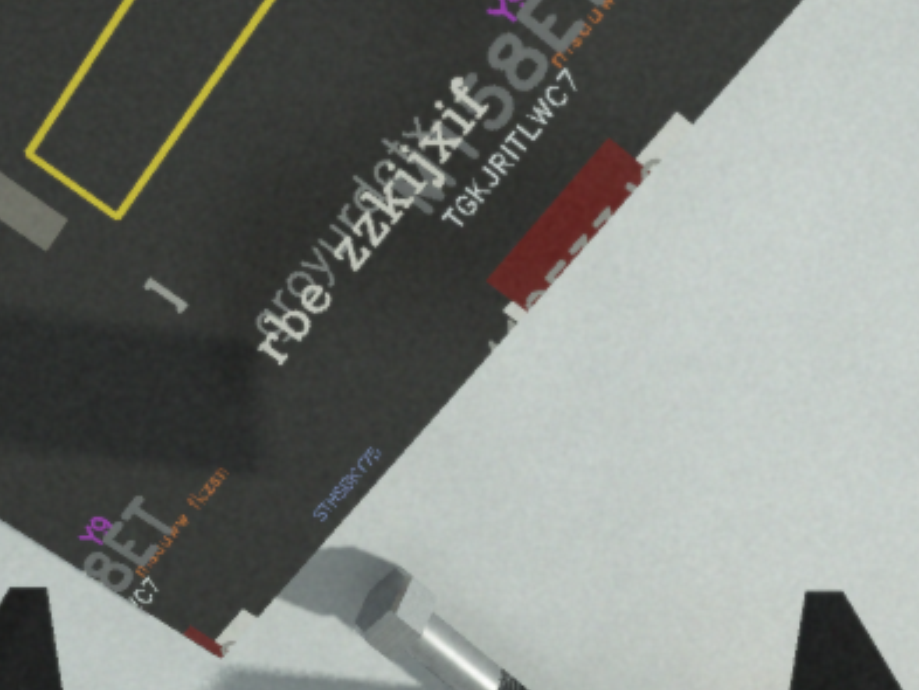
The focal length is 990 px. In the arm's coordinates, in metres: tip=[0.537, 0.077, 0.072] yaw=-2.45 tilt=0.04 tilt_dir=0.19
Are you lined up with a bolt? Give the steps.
Bolt: pixel (438, 646)
Going straight down, the gripper lands at: (438, 435)
Gap right in the picture ≈ 0.000 m
Gap up in the picture ≈ -0.034 m
Picture right, in the arm's axes = (cos(yaw), sin(yaw)) = (cos(-2.45), sin(-2.45)) = (-0.770, -0.638)
Picture up, in the arm's axes = (-sin(yaw), cos(yaw)) = (0.638, -0.770)
Move = gap right * picture right + gap up * picture up = 0.000 * (-0.770, -0.638) + (-0.034) * (0.638, -0.770) = (-0.022, 0.026) m
Goal = tip + move = (0.537, 0.077) + (-0.022, 0.026) = (0.515, 0.103) m
Distance to move = sqrt((-0.022)^2 + 0.026^2) = 0.034 m
Lined up (within 0.02 m)? 0.034 >= 0.02, so no
